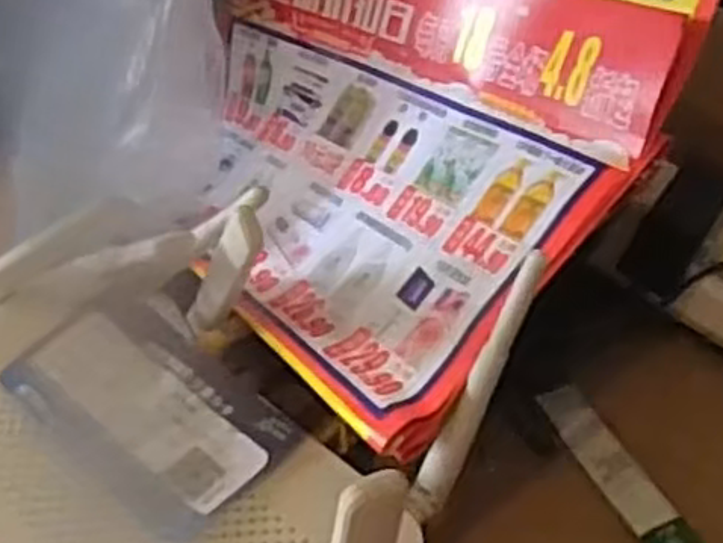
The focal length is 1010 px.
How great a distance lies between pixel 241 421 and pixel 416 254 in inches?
3.51

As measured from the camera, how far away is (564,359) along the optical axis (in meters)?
0.464

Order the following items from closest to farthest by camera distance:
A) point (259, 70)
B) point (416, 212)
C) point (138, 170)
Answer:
point (416, 212), point (138, 170), point (259, 70)

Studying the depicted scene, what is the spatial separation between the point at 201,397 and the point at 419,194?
11.5cm

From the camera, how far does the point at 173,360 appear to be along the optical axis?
0.392 meters

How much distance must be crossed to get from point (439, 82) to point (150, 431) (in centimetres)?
18.5

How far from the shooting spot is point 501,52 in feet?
1.328

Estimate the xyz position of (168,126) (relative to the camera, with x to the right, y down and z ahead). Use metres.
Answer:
(-0.087, -0.066, 0.461)

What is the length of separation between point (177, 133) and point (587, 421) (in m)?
0.226

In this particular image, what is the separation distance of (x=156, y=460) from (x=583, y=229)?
0.554 feet

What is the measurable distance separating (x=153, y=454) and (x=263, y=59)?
0.237 metres

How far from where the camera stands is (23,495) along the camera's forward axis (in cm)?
35.7

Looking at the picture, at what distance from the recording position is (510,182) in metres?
0.373

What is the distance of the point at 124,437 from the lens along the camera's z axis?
374 mm

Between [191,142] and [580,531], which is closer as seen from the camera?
[580,531]

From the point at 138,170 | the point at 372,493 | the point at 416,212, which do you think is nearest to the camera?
the point at 372,493

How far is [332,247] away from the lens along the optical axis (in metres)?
0.428

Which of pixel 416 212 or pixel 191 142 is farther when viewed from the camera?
pixel 191 142

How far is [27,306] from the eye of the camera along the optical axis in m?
0.412

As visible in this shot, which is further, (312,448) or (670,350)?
(670,350)

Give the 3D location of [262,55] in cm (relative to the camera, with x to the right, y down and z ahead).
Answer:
(-5.2, -11.4, 52.6)

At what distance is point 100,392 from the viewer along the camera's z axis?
0.387m

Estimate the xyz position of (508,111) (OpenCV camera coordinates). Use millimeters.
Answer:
(59, -64, 397)
